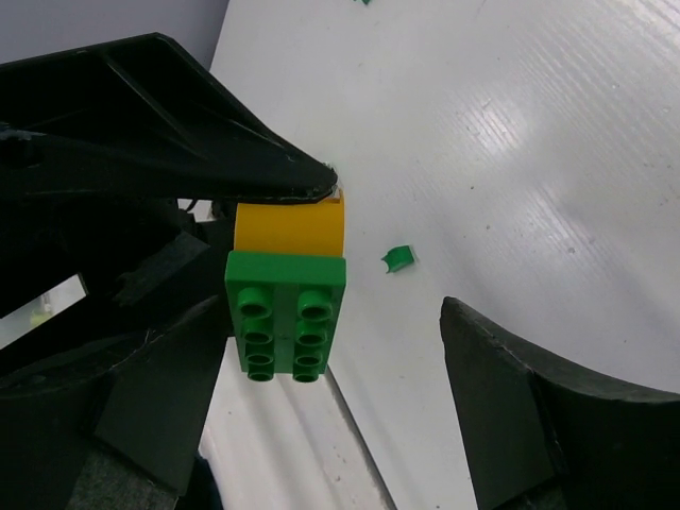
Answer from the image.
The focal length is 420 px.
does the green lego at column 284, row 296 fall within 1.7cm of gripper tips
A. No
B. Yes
A
